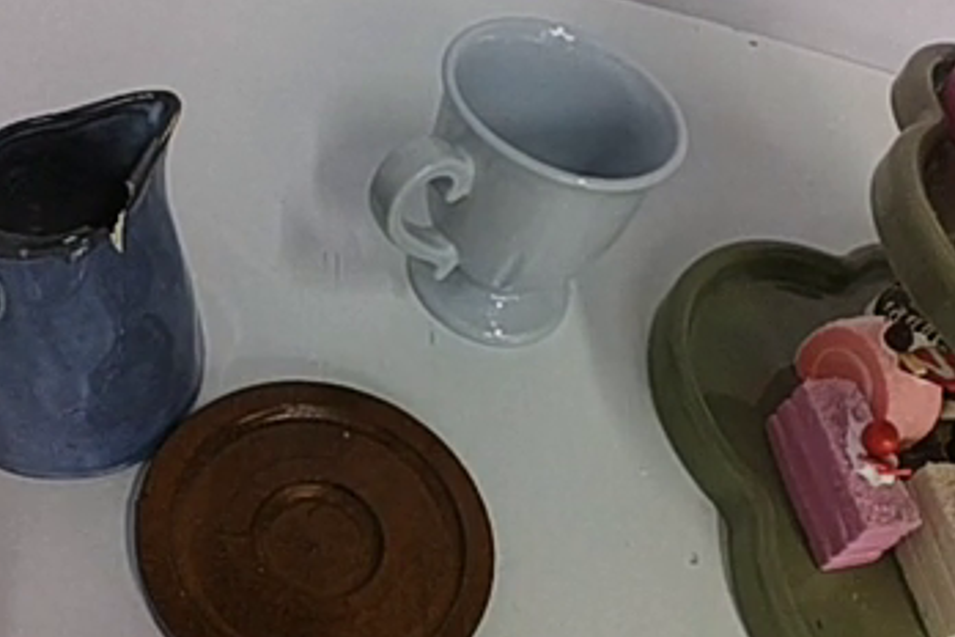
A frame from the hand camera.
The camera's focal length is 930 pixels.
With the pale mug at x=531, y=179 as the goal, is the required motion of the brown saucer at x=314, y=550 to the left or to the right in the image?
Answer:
right
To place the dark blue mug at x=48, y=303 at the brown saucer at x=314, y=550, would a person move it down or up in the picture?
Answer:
down
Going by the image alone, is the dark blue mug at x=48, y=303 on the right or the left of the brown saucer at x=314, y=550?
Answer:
left
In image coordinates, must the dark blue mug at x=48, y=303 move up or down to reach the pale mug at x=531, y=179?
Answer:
up
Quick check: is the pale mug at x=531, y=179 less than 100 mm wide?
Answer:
yes
